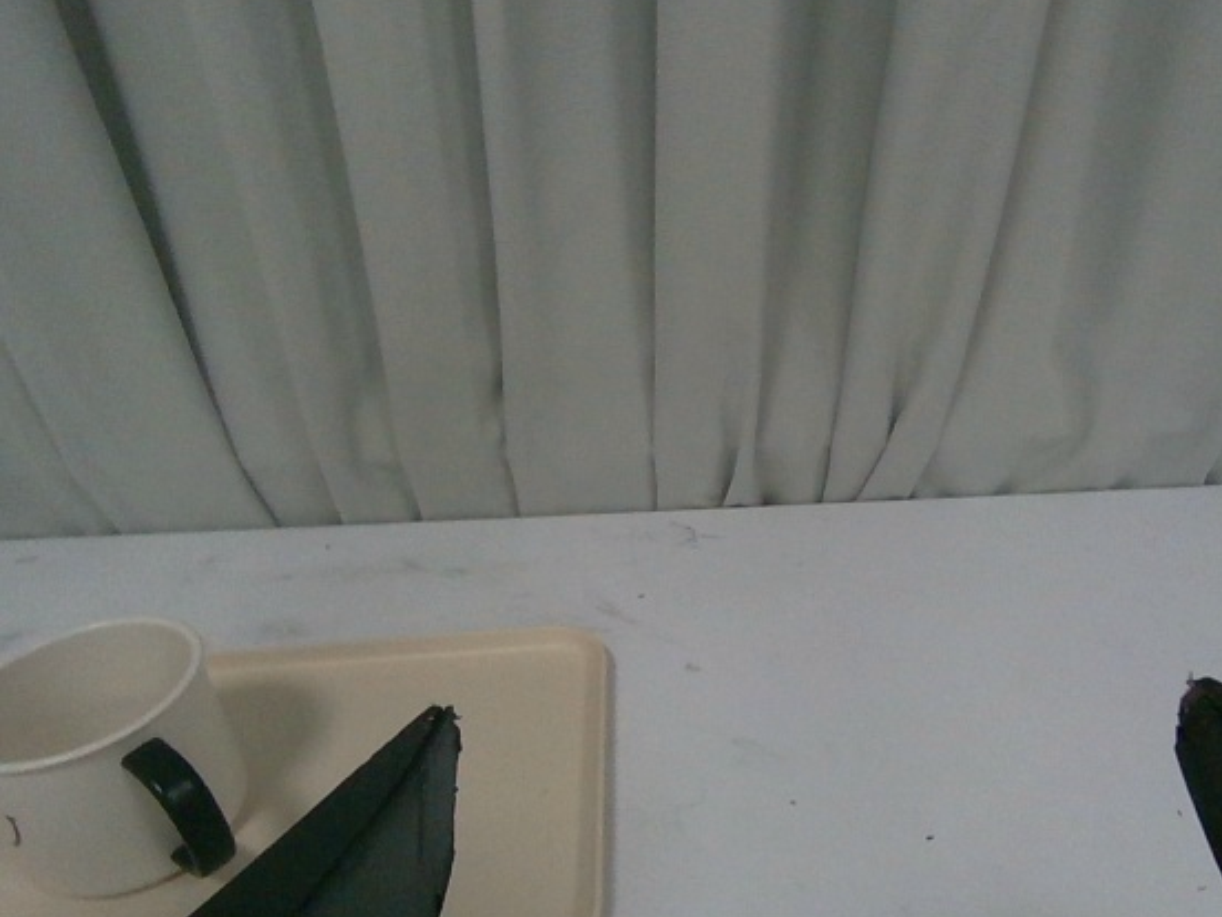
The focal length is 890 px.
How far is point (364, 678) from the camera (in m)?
0.498
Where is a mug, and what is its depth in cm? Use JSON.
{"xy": [100, 749], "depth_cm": 33.7}
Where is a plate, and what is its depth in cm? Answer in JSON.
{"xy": [519, 791], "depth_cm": 42.5}
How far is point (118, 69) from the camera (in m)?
0.473
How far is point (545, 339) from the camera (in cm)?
54.7
